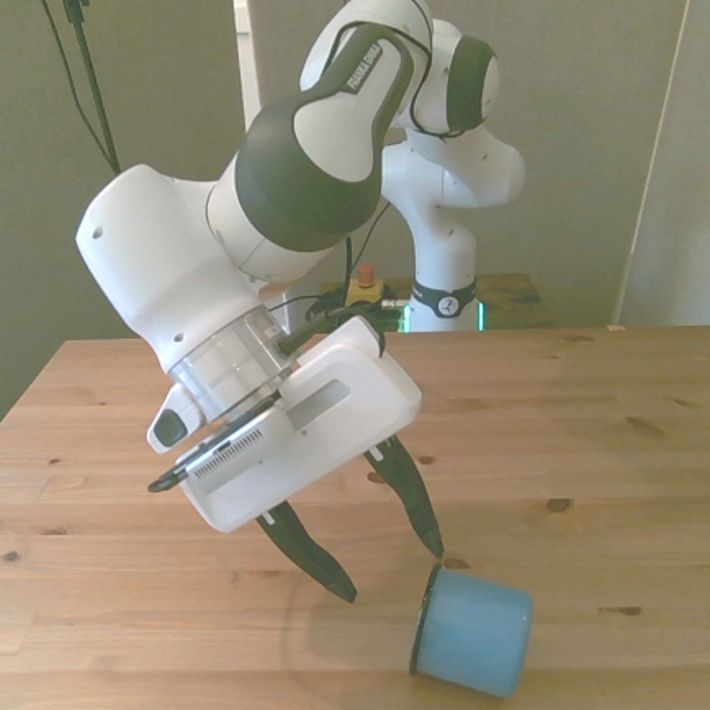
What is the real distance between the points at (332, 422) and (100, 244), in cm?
19.2
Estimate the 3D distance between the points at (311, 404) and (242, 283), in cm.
10.0
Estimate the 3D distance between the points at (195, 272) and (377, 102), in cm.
19.4
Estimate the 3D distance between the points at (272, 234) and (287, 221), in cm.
2.2
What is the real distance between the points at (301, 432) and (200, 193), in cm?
19.5
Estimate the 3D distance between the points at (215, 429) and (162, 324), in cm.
8.5
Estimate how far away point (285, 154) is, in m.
0.405
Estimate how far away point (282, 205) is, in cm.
41.2
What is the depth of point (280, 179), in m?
0.407
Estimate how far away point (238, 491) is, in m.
0.485
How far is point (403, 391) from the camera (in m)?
0.423
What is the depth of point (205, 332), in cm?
42.5
